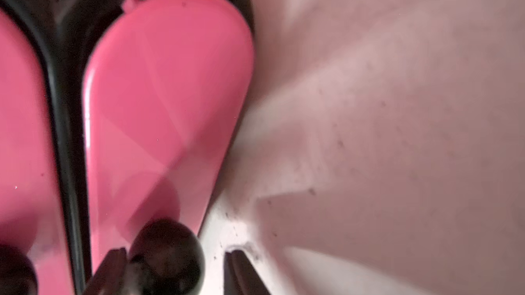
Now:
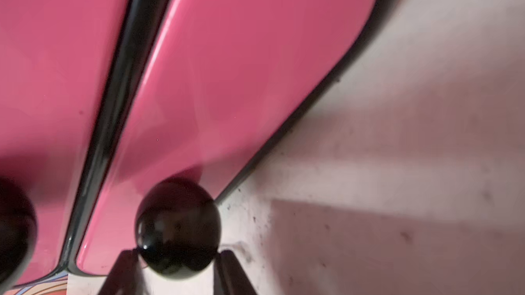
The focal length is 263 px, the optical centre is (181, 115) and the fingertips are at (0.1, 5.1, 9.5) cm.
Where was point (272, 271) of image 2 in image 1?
[275, 261]
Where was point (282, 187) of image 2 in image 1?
[254, 191]
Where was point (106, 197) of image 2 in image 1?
[96, 241]
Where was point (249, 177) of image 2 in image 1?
[221, 195]
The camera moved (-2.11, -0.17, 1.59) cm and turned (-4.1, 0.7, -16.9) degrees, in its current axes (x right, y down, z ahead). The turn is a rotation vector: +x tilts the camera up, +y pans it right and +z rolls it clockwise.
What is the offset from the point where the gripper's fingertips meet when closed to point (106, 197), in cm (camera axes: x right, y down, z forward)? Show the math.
Same point in image 1: (96, 241)
Lens distortion: small
Corrected for the turn = (96, 241) rotated by (4.1, -0.7, 16.9) degrees = (65, 190)
Parallax in x = 65 - 106 = -41 px
Pixels from centre = 65 - 181 = -116 px
Depth = (focal length × move right - pixels from centre × move ahead) / parallax = (263 × (-2.11) - (-116) × 1.59) / (-41) = (-554.93 - (-184.44)) / (-41) = -370.49 / (-41) = 9.0 cm
Right of the camera ≈ -2.6 cm
Down from the camera ≈ 2.6 cm
From the fingertips = (right, down, depth) - fingertips = (-2.6, 2.6, 9.0) - (0.1, 5.1, 9.5) = (-2.7, -2.5, -0.5) cm
Between the fingers? no
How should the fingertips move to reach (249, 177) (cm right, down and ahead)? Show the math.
Same point in image 1: (221, 195)
Lens distortion: small
Corrected for the turn = (221, 195) rotated by (4.1, -0.7, 16.9) degrees = (195, 182)
Parallax in x = 195 - 249 = -54 px
Pixels from centre = 195 - 181 = 14 px
Depth = (focal length × move right - pixels from centre × move ahead) / parallax = (263 × (-2.11) - 14 × 1.59) / (-54) = (-554.93 - 22.26) / (-54) = -577.19 / (-54) = 10.7 cm
Right of the camera = (x - centre x) × depth / focal length = (249 - 181) × 10.7 / 263 = 2.8 cm
Down from the camera = (y - centre y) × depth / focal length = (177 - 115) × 10.7 / 263 = 2.5 cm
From the fingertips = (right, down, depth) - fingertips = (2.8, 2.5, 10.7) - (0.1, 5.1, 9.5) = (2.7, -2.6, 1.2) cm
Between the fingers? no
